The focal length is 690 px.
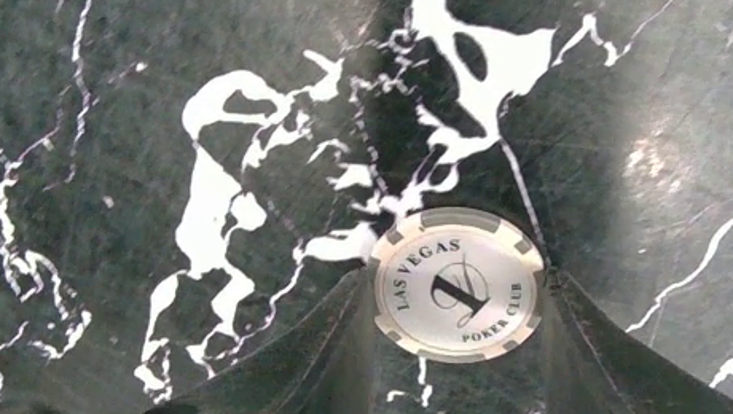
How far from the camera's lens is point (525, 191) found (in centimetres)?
13.8

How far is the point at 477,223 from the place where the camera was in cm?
14.2

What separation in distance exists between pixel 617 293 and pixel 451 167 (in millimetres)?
46

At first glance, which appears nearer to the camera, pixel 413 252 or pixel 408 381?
pixel 413 252

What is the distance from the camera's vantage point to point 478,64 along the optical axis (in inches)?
5.00

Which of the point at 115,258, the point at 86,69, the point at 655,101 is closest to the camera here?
the point at 655,101

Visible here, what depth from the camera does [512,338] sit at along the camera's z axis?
0.485 feet

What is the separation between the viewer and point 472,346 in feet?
0.49

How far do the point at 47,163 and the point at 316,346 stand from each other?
0.09 metres

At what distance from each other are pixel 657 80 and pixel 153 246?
0.11 m

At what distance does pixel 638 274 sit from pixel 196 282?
0.10 meters

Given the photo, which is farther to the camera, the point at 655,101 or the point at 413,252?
the point at 413,252

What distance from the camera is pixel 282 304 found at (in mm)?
164

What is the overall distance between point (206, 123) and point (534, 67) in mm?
66

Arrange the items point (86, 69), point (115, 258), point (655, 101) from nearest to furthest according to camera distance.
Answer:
point (655, 101) < point (86, 69) < point (115, 258)

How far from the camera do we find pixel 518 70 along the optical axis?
0.13 meters

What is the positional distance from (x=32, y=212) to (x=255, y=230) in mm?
51

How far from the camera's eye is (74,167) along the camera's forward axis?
15.6 centimetres

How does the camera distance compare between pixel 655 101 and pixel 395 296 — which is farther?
pixel 395 296

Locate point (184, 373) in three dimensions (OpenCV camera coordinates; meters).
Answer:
(-0.044, 0.041, 0.180)

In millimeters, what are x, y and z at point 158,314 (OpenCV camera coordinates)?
(-48, 25, 172)

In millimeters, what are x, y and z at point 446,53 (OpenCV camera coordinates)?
(15, -29, 127)

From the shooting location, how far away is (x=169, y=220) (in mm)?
158
